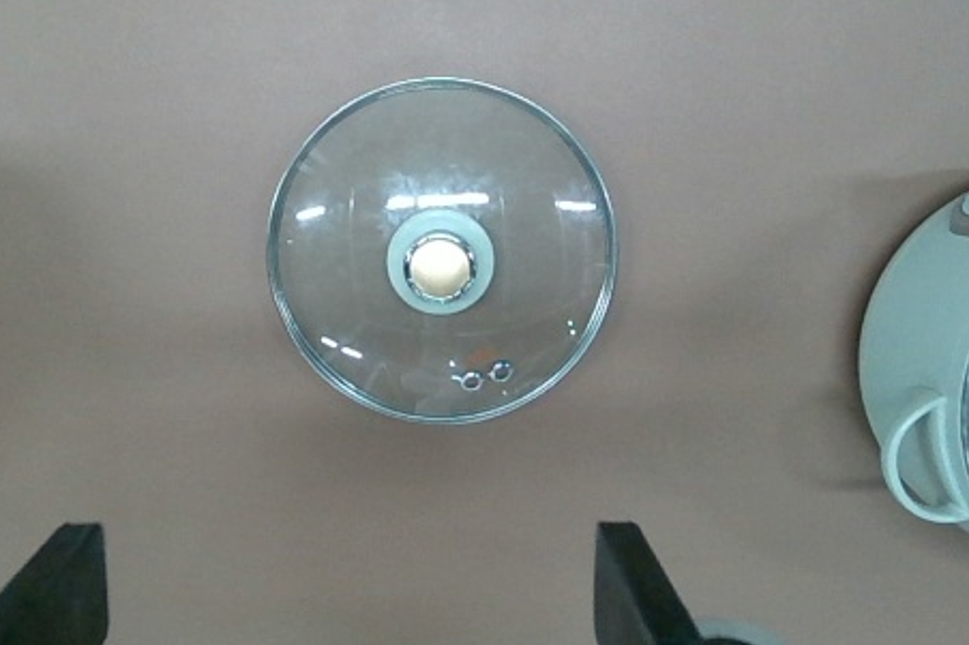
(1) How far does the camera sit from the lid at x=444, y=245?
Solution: roughly 20.9 inches
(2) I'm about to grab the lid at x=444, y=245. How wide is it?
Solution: roughly 9.3 inches
